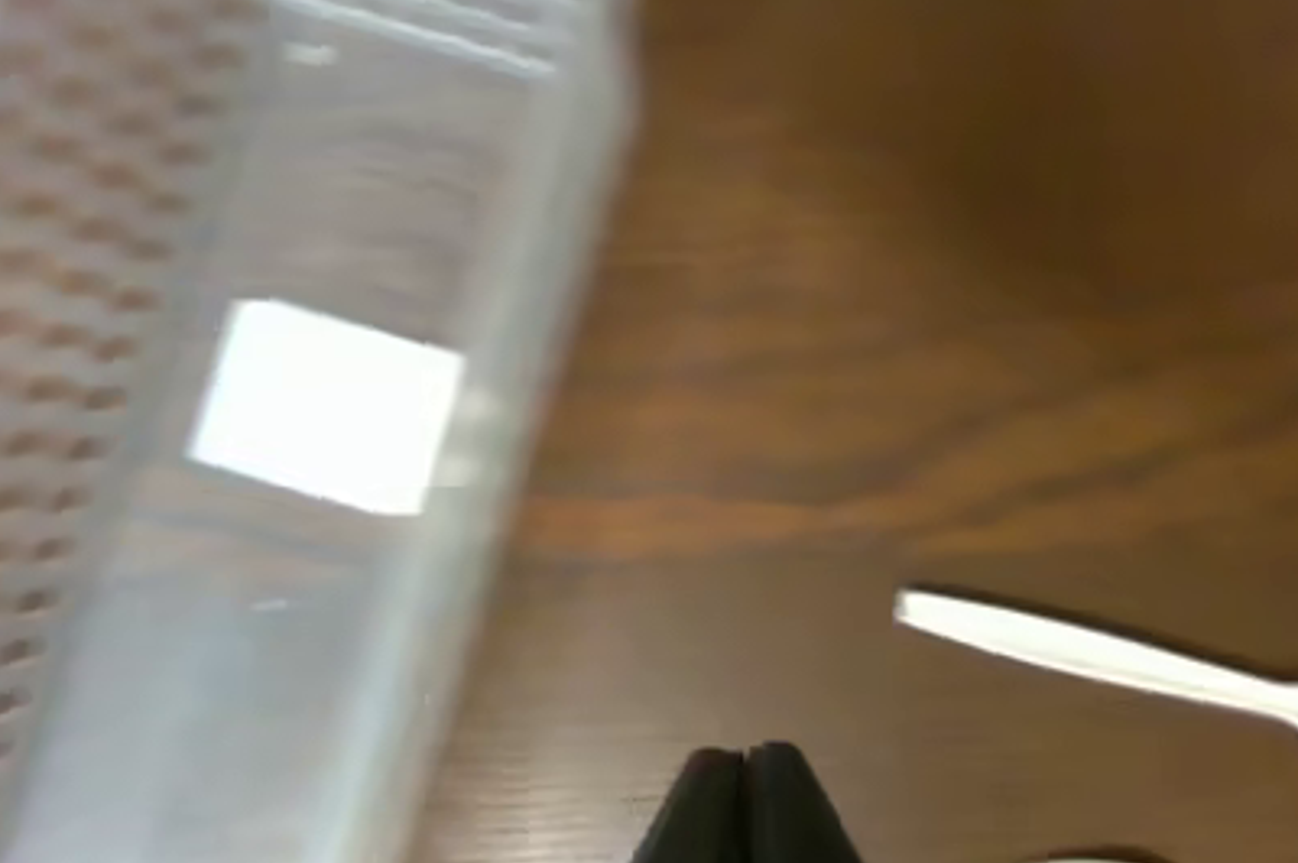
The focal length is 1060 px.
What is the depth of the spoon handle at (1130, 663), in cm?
27.2
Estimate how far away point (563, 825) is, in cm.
27.7
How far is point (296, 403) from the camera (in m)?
0.286
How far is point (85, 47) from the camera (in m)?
0.231
